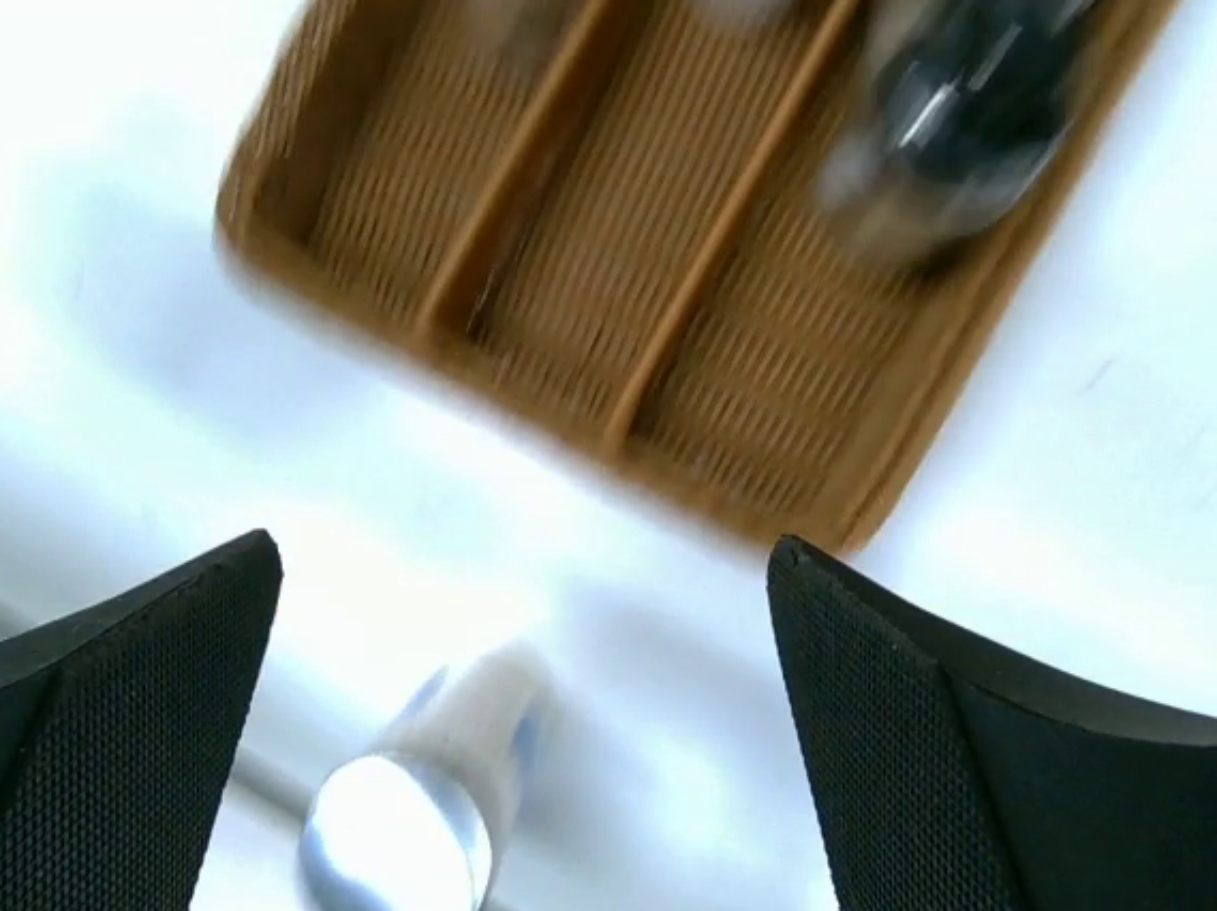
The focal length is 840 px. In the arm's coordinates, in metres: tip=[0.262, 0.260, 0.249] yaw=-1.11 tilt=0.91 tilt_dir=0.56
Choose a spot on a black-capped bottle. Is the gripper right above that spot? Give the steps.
Black-capped bottle: at (965, 107)
Where the gripper would land: (614, 503)
Gap right in the image ≈ 0.115 m
Gap up in the image ≈ 0.123 m
Image right, in the arm's axes = (cos(yaw), sin(yaw)) = (cos(-1.11), sin(-1.11)) = (0.445, -0.896)
Image up, in the arm's axes = (-sin(yaw), cos(yaw)) = (0.896, 0.445)
Move = gap right × image right + gap up × image up = 0.115 × (0.445, -0.896) + 0.123 × (0.896, 0.445) = (0.161, -0.048) m
Goal = tip + move = (0.262, 0.260) + (0.161, -0.048) = (0.423, 0.212) m
Length of the move = √(0.161² + (-0.048)²) = 0.168 m
Lined up (within 0.02 m)? 0.168 ≥ 0.02, so no
